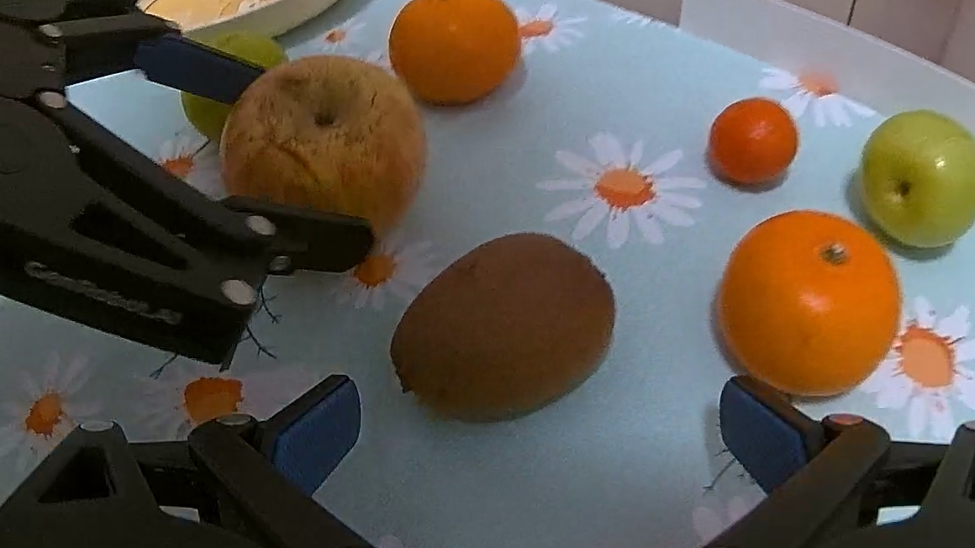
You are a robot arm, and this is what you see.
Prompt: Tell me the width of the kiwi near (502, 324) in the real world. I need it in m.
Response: Approx. 0.064 meters.

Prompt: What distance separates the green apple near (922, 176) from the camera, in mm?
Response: Approx. 198 millimeters.

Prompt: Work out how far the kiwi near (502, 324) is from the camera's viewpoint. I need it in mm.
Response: Approx. 164 millimeters.

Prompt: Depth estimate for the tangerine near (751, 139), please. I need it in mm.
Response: Approx. 232 millimeters.

